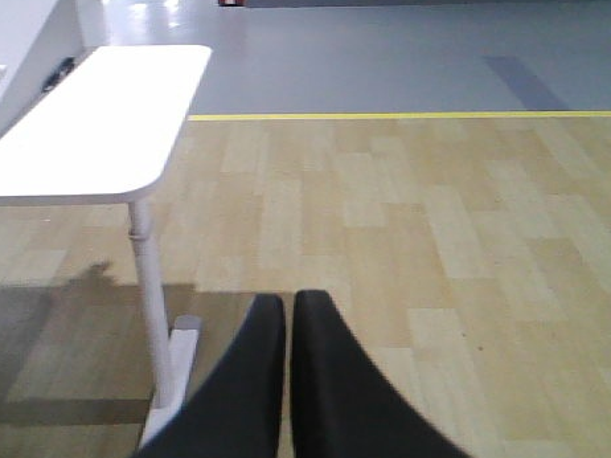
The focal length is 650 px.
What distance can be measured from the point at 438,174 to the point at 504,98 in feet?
2.643

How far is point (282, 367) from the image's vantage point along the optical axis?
9.2 cm

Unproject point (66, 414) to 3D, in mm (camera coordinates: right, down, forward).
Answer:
(-469, 363, 1314)

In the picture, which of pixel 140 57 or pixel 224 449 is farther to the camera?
pixel 140 57

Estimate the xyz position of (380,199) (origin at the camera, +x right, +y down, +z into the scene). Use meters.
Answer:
(0.232, -0.092, 2.028)

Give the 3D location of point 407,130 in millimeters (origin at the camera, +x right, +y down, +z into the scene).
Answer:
(392, -377, 2485)

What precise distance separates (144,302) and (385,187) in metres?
1.119

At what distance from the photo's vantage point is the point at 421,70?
3.084 metres

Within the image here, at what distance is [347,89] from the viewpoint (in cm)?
287.9

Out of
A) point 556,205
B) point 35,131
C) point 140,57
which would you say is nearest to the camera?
point 35,131

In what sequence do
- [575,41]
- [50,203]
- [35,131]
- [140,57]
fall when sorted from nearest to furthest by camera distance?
[50,203], [35,131], [140,57], [575,41]

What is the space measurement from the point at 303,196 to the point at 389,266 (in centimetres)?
44.0

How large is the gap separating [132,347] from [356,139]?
1254 mm

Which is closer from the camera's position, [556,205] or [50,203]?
[50,203]

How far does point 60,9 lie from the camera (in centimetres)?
107.2

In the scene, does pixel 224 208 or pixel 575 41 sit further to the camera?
pixel 575 41

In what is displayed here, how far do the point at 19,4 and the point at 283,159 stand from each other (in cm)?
130.8

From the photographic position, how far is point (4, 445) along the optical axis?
4.101 ft

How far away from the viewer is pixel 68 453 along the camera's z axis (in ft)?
4.052

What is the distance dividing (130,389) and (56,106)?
0.658 metres

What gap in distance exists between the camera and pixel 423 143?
2.374m

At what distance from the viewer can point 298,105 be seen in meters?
2.728

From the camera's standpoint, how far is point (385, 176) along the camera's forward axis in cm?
215.9
